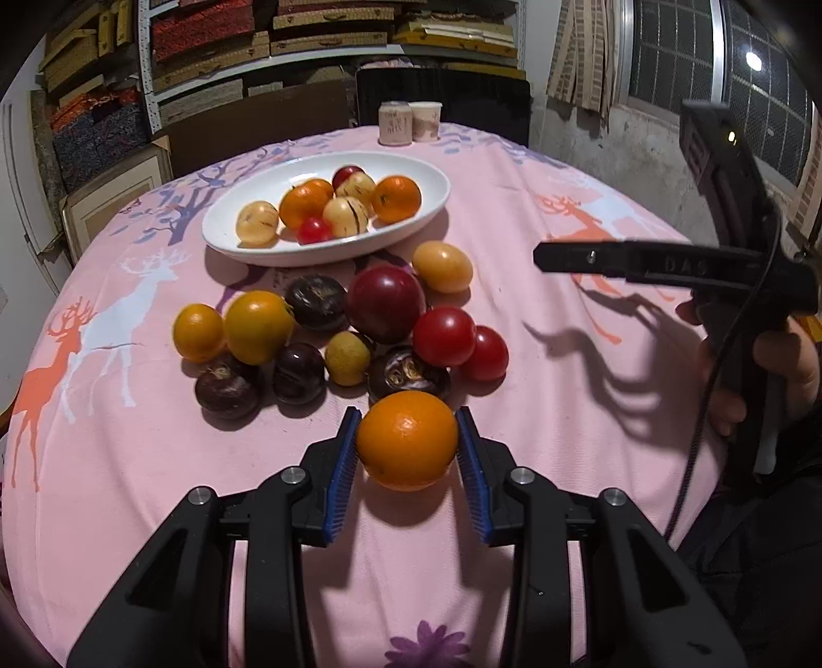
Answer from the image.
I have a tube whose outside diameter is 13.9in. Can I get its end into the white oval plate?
no
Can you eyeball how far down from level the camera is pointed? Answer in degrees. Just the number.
47
